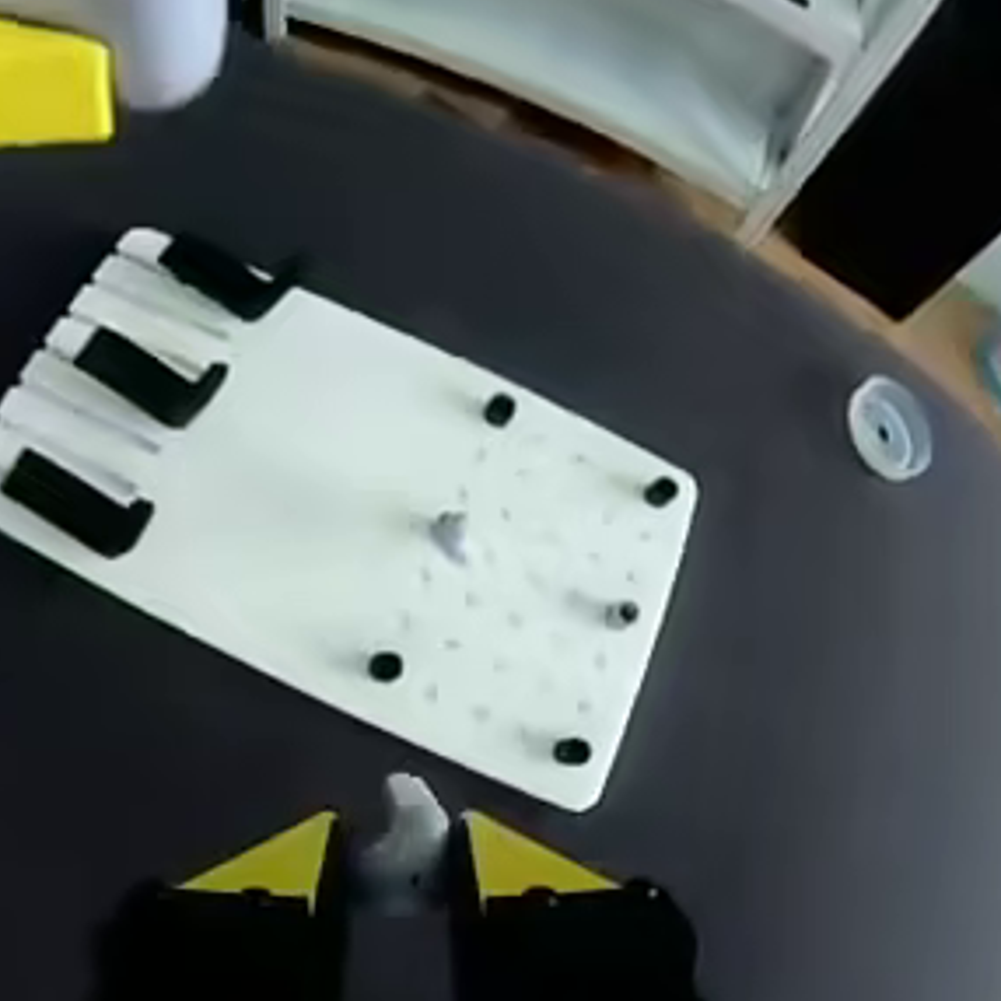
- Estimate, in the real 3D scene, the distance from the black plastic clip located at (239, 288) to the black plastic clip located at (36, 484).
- 0.120 m
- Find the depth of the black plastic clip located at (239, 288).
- 0.297 m
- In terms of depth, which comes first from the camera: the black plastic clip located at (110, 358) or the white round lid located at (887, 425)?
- the black plastic clip
